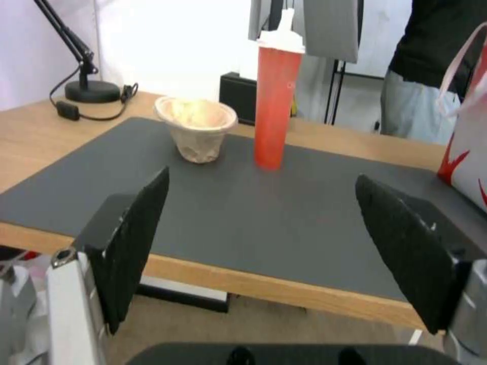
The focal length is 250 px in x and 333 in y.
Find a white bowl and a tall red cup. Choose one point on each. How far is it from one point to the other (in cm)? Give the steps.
White bowl: pixel (207, 131), depth ≈ 40.0 cm
Tall red cup: pixel (278, 64), depth ≈ 41.6 cm
Gap across the image ≈ 14.6 cm
Depth gap = 41.6 − 40.0 = 1.6 cm
Straight-line distance = √(gap across the image² + depth gap²) = √(14.6² + 1.6²) = 14.7 cm
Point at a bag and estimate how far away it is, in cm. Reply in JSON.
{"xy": [462, 170], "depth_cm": 49.8}
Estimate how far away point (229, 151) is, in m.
0.536
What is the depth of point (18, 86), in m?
0.923
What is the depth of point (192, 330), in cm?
115.8
